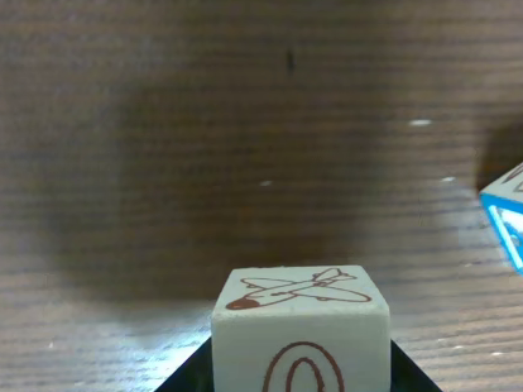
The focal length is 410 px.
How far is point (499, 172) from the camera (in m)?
0.117
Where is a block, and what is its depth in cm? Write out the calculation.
Pixel: (301, 318)
Endpoints: (212, 352), (389, 352)
Size in pixels = 389 - 212 = 177 px
Actual size ≈ 3.1 cm
Distance = focal length × actual size / size in pixels = 410 × 3.1 / 177 = 7.2 cm
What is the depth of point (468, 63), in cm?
11.0
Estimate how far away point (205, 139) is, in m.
0.104
